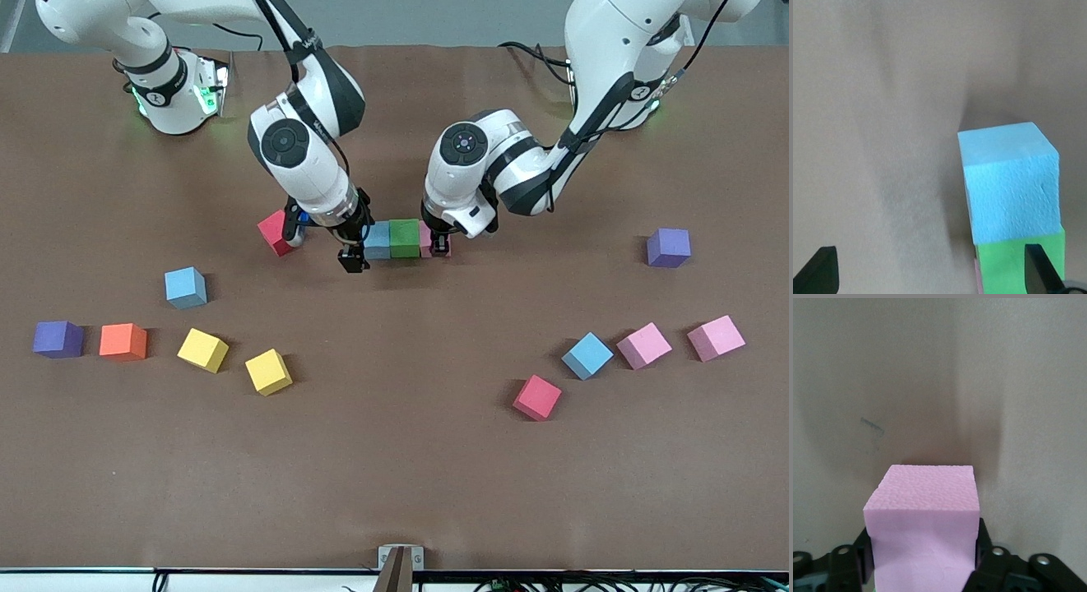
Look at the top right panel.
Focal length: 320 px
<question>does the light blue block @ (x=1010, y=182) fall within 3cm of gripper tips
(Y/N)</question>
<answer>N</answer>
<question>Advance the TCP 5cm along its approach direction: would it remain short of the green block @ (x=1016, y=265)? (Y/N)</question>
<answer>N</answer>
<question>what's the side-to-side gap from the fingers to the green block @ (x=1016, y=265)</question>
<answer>It comes to 5.0cm right.</answer>
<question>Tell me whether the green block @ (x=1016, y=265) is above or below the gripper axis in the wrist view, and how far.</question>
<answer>Target offset 2.2cm down.</answer>
